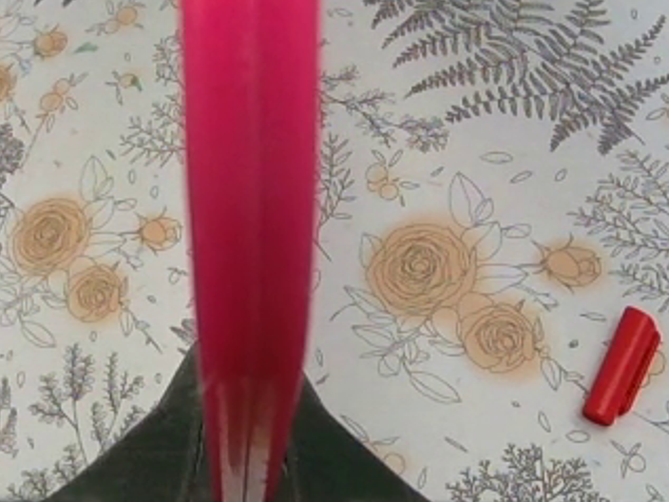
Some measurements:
Need depth of the point at 125,237 from the camera. Use centimetres. Digits only.
36.6
Need depth of the point at 490,53 from the camera. Use centimetres. Digits only.
37.0
Need depth of the point at 532,340 from the camera. Use centimetres. Digits only.
31.3
Need depth of the point at 51,241 from the camera. Use centimetres. Digits only.
37.3
